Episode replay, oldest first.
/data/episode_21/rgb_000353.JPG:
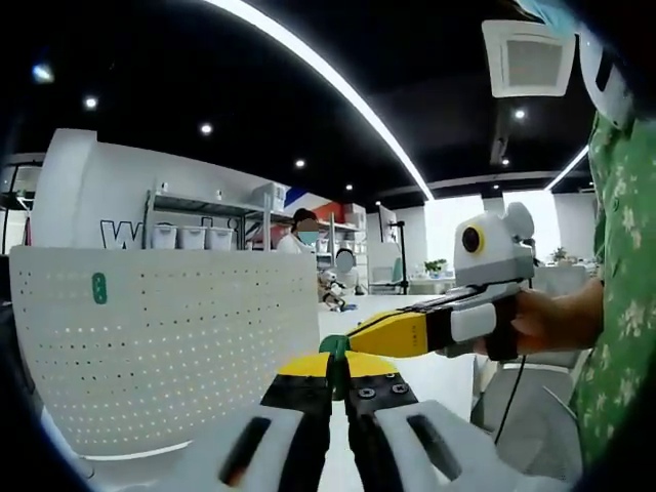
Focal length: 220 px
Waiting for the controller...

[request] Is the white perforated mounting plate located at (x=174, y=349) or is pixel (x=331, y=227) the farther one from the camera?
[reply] pixel (x=331, y=227)
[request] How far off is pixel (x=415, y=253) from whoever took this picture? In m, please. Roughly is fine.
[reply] about 5.3 m
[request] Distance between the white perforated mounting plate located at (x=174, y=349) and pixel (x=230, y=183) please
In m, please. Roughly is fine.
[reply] about 3.2 m
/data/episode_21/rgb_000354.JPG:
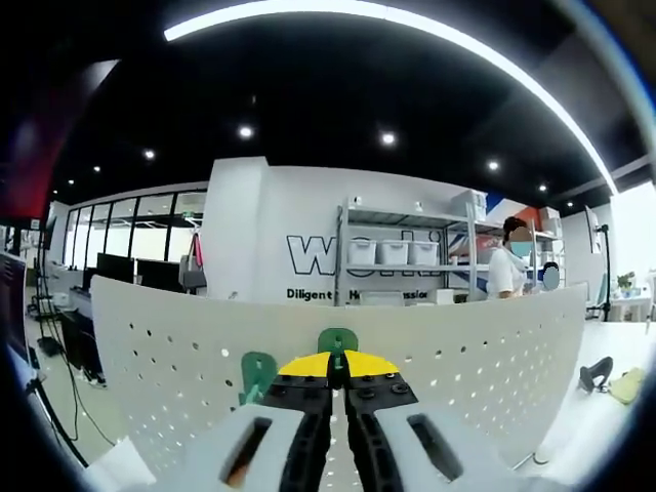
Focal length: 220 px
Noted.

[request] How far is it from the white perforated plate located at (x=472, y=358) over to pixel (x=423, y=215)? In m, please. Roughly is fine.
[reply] about 2.3 m
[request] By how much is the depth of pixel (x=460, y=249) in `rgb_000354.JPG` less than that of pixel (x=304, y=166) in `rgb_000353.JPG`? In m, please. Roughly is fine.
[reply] 1.2 m
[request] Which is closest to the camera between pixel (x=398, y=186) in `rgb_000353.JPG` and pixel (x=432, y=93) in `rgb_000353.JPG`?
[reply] pixel (x=432, y=93) in `rgb_000353.JPG`
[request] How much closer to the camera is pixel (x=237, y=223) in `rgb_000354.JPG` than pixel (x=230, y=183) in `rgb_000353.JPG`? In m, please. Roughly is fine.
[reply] 0.6 m
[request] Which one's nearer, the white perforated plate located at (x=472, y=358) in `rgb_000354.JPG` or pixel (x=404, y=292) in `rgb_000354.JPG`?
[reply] the white perforated plate located at (x=472, y=358) in `rgb_000354.JPG`
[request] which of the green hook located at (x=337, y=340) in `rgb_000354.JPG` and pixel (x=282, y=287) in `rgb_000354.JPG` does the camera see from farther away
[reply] pixel (x=282, y=287) in `rgb_000354.JPG`
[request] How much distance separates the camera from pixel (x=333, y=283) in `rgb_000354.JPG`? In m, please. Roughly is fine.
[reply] about 2.6 m
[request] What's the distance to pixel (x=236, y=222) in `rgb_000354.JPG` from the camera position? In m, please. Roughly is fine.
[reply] about 2.3 m
